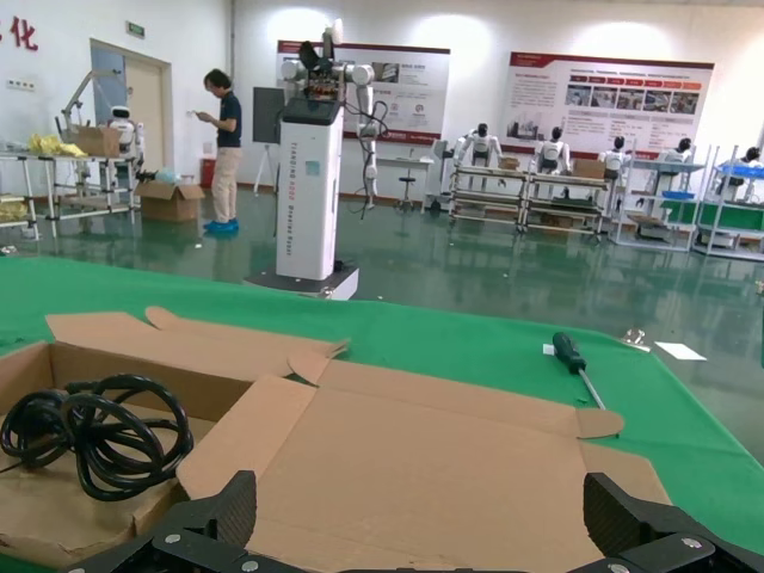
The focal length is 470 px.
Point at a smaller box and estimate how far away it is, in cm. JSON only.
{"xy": [587, 167], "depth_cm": 594.4}
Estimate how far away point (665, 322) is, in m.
3.313
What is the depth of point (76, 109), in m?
5.142
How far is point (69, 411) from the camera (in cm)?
32.3
